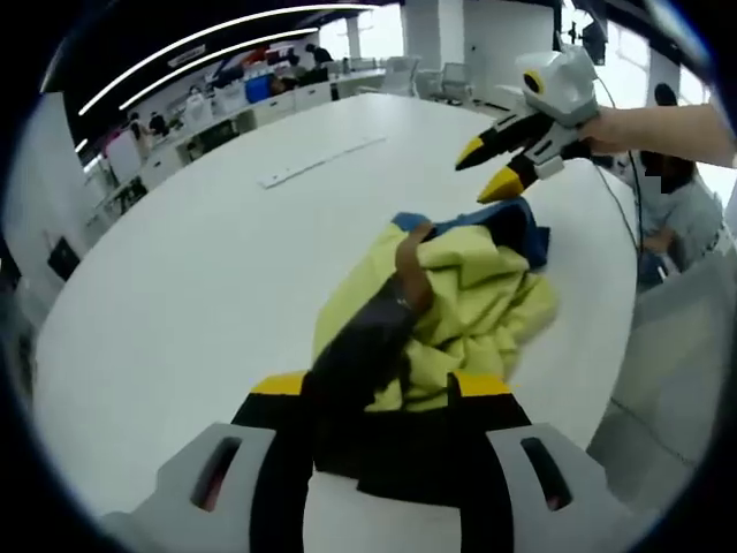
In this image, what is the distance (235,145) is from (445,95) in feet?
10.326

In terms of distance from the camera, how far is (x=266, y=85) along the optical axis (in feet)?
5.291

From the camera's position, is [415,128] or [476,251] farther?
[415,128]

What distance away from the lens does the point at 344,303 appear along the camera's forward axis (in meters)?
0.210

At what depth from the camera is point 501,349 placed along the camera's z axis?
16.3 cm

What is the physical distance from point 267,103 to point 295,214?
6.923ft

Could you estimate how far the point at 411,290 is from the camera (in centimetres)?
16.2

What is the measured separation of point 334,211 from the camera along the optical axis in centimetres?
32.9

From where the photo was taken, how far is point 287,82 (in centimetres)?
171.9

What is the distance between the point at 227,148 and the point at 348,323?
0.863 meters

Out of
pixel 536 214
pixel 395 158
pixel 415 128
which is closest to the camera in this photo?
pixel 536 214

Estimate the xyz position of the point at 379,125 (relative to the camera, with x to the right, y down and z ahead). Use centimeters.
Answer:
(0.3, -39.6, 58.5)

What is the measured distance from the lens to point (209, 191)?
1.461 feet

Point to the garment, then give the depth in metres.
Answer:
[461,300], 0.169 metres

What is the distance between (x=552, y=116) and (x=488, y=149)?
0.085m

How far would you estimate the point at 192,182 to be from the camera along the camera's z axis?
1.691 ft

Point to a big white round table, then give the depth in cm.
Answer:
(207, 265), 28.5 cm

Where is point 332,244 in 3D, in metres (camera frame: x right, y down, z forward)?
(-0.055, -0.030, 0.285)

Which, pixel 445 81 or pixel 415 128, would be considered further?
pixel 445 81
